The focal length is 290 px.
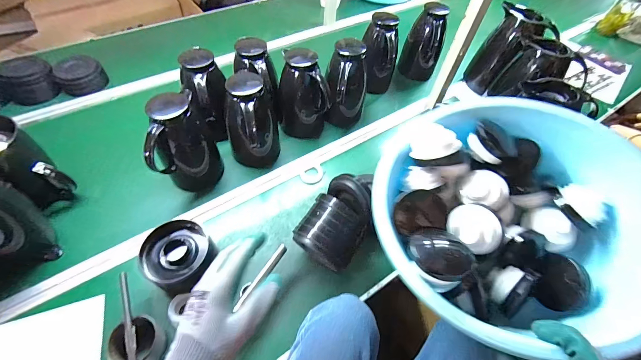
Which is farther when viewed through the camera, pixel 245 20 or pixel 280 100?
pixel 245 20

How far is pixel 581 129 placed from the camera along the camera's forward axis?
43.9cm

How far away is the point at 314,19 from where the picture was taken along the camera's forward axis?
1.24 meters

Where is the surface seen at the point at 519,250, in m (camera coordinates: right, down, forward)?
(0.302, 0.107, 0.436)

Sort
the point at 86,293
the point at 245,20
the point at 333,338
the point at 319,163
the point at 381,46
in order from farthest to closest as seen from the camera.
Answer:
the point at 245,20 → the point at 381,46 → the point at 319,163 → the point at 86,293 → the point at 333,338

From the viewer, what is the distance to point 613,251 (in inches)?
16.65

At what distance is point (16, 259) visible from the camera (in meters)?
0.58

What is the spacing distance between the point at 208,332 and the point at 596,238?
22.02 inches

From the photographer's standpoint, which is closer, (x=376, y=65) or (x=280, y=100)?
(x=280, y=100)

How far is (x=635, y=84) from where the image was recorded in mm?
1195

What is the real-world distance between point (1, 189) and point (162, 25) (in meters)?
0.78

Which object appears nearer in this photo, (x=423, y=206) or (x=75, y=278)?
(x=423, y=206)

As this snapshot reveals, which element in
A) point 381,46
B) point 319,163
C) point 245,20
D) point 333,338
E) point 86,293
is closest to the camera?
point 333,338

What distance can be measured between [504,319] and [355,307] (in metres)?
0.21

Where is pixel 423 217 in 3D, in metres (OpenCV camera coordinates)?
(0.172, 0.063, 0.481)

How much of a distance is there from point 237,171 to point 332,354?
1.653 ft

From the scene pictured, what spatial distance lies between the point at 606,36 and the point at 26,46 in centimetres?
252.3

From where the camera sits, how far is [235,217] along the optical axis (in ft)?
2.14

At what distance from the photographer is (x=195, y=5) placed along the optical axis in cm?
160.4

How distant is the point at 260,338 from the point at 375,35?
827 mm

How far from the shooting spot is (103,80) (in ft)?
3.04

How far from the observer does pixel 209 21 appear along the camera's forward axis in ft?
3.57

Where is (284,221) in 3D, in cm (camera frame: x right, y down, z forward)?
(-8.3, 9.7, 66.7)
